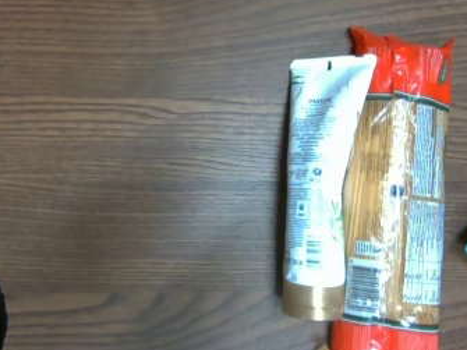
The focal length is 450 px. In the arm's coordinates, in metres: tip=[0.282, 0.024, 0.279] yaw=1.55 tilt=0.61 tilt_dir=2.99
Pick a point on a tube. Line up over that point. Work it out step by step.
Tube: pixel (331, 80)
Spot straight below the gripper: (202, 235)
Error right in the picture ≈ 0.101 m
Error up in the picture ≈ 0.127 m
Picture right, in the arm's axes = (cos(yaw), sin(yaw)) = (cos(1.55), sin(1.55)) = (0.021, 1.000)
Picture up, in the arm's axes = (-sin(yaw), cos(yaw)) = (-1.000, 0.021)
Move = error right × picture right + error up × picture up = 0.101 × (0.021, 1.000) + 0.127 × (-1.000, 0.021) = (-0.125, 0.104) m
New position = tip + move = (0.282, 0.024) + (-0.125, 0.104) = (0.157, 0.128) m
Length of the move = √((-0.125)² + 0.104²) = 0.163 m
Lined up to begin with (within 0.02 m)? 0.163 ≥ 0.02, so no
